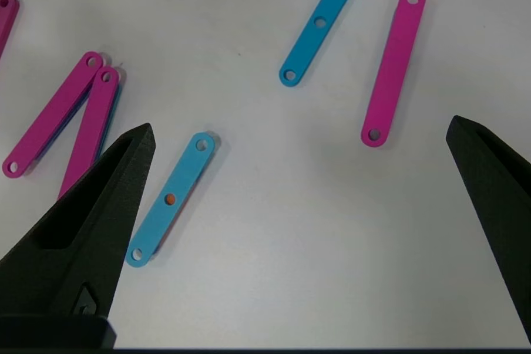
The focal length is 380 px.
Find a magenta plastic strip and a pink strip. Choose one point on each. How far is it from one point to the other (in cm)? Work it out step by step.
Magenta plastic strip: pixel (61, 106), depth ≈ 32.7 cm
Pink strip: pixel (390, 78), depth ≈ 29.7 cm
Gap in the image plane ≈ 27.3 cm
Depth gap = 32.7 − 29.7 = 3.0 cm
Straight-line distance = √(gap in the image plane² + depth gap²) = √(27.3² + 3.0²) = 27.5 cm
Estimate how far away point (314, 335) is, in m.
0.29
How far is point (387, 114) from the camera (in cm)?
29.4
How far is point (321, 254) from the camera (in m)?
0.30
